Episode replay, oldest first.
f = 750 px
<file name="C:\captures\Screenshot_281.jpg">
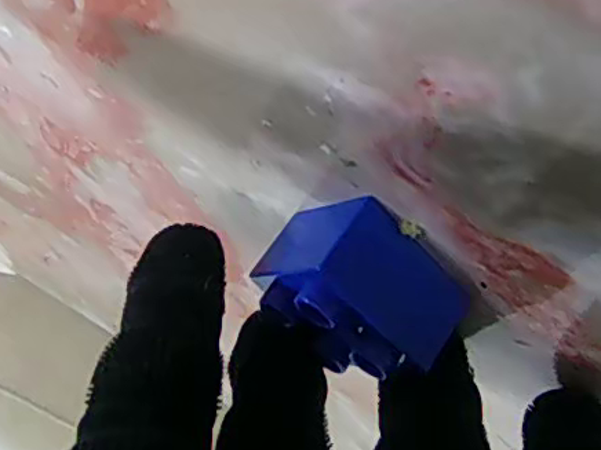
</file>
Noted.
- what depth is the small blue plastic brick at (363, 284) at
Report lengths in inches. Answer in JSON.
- {"estimate_in": 5.5}
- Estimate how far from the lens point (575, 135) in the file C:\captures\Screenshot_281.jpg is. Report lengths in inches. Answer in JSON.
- {"estimate_in": 4.3}
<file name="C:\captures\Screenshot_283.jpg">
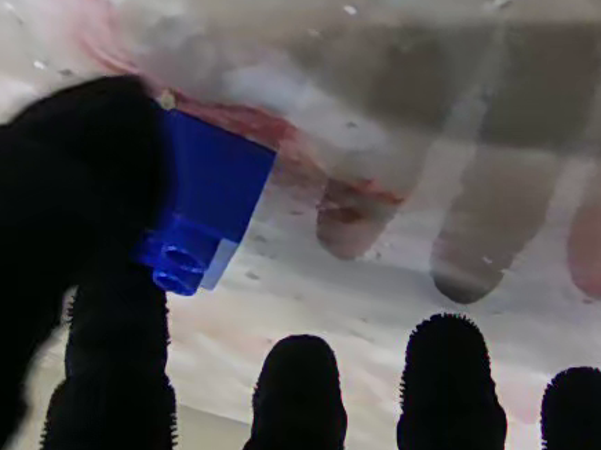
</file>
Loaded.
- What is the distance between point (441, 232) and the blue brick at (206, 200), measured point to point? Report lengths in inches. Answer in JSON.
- {"estimate_in": 1.9}
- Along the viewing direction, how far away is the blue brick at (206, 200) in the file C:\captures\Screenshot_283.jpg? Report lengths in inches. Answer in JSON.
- {"estimate_in": 5.3}
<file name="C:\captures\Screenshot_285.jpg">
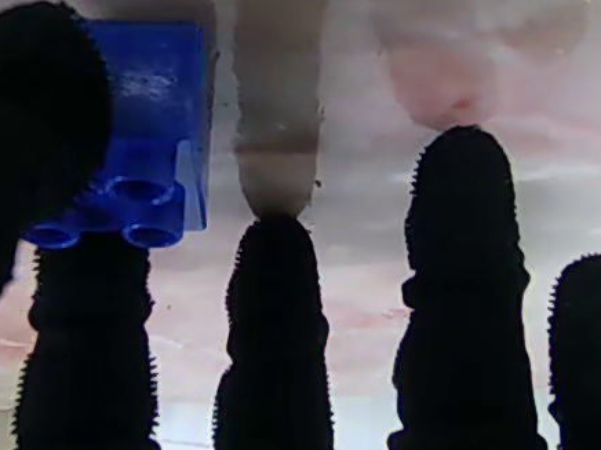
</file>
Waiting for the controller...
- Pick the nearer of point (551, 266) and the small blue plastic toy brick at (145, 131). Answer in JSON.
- {"estimate": "small blue plastic toy brick at (145, 131)"}
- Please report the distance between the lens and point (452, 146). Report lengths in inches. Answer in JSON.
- {"estimate_in": 5.3}
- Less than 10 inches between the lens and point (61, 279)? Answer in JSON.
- {"estimate": true}
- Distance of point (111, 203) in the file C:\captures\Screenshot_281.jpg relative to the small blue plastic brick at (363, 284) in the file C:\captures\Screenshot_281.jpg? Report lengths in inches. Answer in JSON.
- {"estimate_in": 5.0}
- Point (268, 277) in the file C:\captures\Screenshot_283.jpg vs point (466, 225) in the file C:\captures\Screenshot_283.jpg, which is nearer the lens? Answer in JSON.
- {"estimate": "point (466, 225) in the file C:\\captures\\Screenshot_283.jpg"}
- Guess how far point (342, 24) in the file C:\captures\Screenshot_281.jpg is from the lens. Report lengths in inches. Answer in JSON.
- {"estimate_in": 4.6}
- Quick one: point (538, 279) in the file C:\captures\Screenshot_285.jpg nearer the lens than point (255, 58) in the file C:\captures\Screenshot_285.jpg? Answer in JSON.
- {"estimate": false}
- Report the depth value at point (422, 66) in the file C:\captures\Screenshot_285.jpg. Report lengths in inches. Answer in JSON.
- {"estimate_in": 4.8}
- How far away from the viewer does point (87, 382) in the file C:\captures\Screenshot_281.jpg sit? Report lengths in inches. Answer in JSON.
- {"estimate_in": 15.5}
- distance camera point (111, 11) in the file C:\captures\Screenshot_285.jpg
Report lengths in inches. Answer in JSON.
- {"estimate_in": 4.3}
